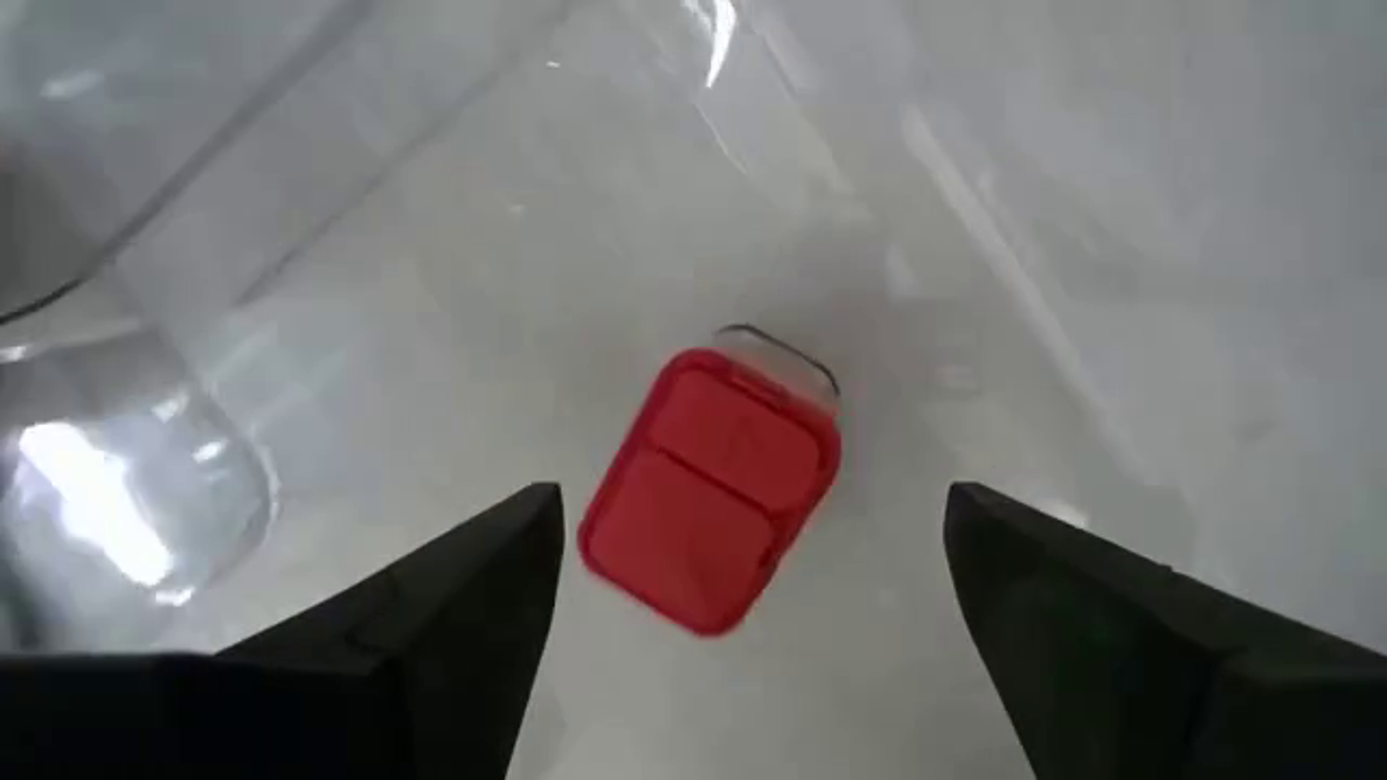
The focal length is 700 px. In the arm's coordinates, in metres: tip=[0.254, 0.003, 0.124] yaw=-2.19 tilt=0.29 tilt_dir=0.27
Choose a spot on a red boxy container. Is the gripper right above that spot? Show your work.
Red boxy container: pixel (711, 488)
Going straight down, the gripper lands at: (796, 443)
Gap right in the image ≈ -0.019 m
Gap up in the image ≈ -0.011 m
Image right, in the arm's axes = (cos(yaw), sin(yaw)) = (cos(-2.19), sin(-2.19)) = (-0.580, -0.814)
Image up, in the arm's axes = (-sin(yaw), cos(yaw)) = (0.814, -0.580)
Move = gap right * image right + gap up * image up = -0.019 * (-0.580, -0.814) + (-0.011) * (0.814, -0.580) = (0.002, 0.022) m
Target = tip + move = (0.254, 0.003) + (0.002, 0.022) = (0.256, 0.025) m
Distance to move = sqrt(0.002^2 + 0.022^2) = 0.022 m
Lined up (within 0.02 m)? 0.022 >= 0.02, so no
